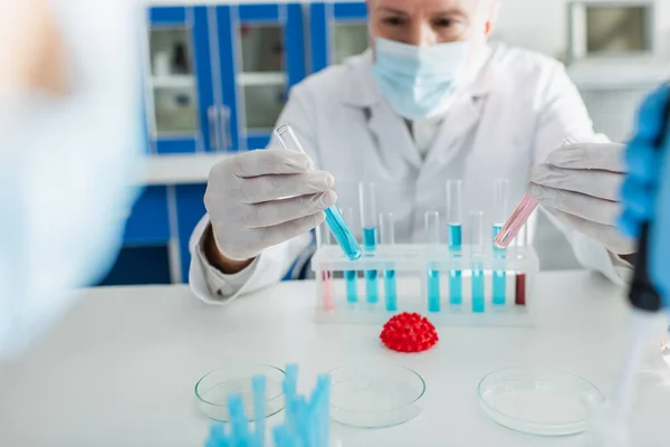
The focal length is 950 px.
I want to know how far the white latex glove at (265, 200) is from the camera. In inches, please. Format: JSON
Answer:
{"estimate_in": 37.6}
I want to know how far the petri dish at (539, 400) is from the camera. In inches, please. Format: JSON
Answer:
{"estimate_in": 31.7}
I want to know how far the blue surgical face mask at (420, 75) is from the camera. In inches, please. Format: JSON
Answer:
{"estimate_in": 46.6}
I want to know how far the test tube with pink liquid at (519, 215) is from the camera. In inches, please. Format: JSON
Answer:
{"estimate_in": 36.2}
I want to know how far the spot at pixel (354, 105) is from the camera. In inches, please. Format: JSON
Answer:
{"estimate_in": 53.1}
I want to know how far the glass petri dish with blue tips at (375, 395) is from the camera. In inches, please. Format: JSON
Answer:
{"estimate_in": 32.4}
